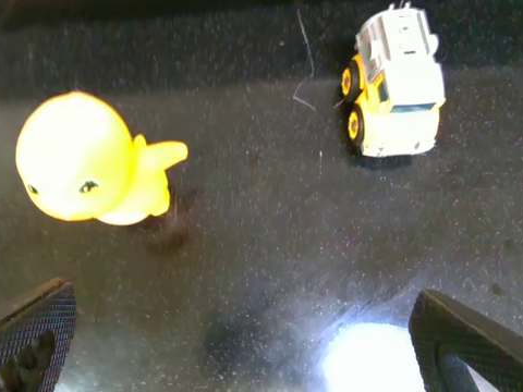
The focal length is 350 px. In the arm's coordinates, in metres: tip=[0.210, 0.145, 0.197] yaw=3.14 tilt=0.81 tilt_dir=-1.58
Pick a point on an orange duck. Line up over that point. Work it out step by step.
Orange duck: pixel (93, 158)
Going straight down, the gripper lands at: (238, 323)
Error right in the picture ≈ -0.075 m
Error up in the picture ≈ 0.079 m
Picture right, in the arm's axes = (cos(yaw), sin(yaw)) = (cos(3.14), sin(3.14)) = (-1.000, 0.002)
Picture up, in the arm's axes = (-sin(yaw), cos(yaw)) = (-0.002, -1.000)
Move = error right × picture right + error up × picture up = -0.075 × (-1.000, 0.002) + 0.079 × (-0.002, -1.000) = (0.075, -0.079) m
New position = tip + move = (0.210, 0.145) + (0.075, -0.079) = (0.285, 0.066) m
Distance to move = √(0.075² + (-0.079)²) = 0.109 m
Lined up before the move (within 0.02 m)? 0.109 ≥ 0.02, so no
